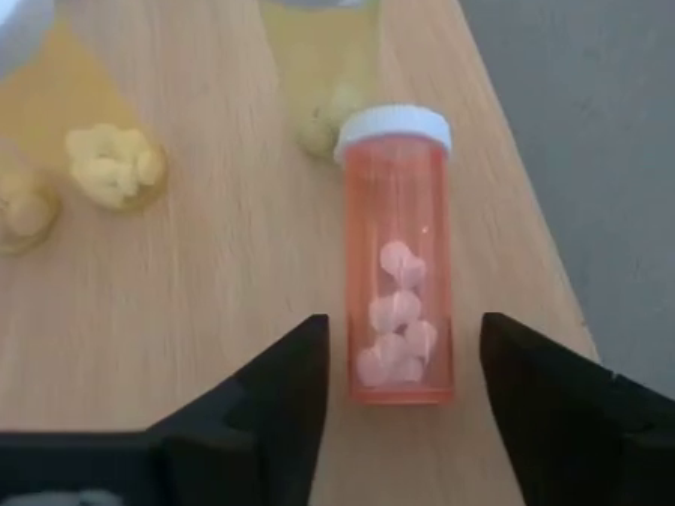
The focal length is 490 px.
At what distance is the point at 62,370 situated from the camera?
12.2 centimetres

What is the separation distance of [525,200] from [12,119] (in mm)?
115

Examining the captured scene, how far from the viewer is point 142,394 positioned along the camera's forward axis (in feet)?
0.390

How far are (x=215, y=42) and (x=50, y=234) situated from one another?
7.3cm

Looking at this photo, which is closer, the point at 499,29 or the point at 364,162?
the point at 364,162

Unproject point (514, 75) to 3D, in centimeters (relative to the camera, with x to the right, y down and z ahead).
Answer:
(48.7, -48.7, 130.6)

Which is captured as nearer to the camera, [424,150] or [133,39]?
[424,150]

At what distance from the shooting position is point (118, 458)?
0.116 ft

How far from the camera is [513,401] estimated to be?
86 millimetres

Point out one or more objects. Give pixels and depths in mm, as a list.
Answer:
- orange bottle (399,301): 106 mm

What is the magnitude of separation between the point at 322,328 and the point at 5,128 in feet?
0.236

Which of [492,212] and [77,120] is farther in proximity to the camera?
[492,212]

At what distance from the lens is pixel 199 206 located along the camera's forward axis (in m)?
0.132

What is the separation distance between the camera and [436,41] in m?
0.143

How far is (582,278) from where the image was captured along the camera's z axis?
1112 mm

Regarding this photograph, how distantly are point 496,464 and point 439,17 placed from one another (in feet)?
0.413

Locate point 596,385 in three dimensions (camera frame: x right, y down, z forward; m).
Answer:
(0.037, 0.019, 0.068)

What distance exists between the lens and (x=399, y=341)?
105 mm
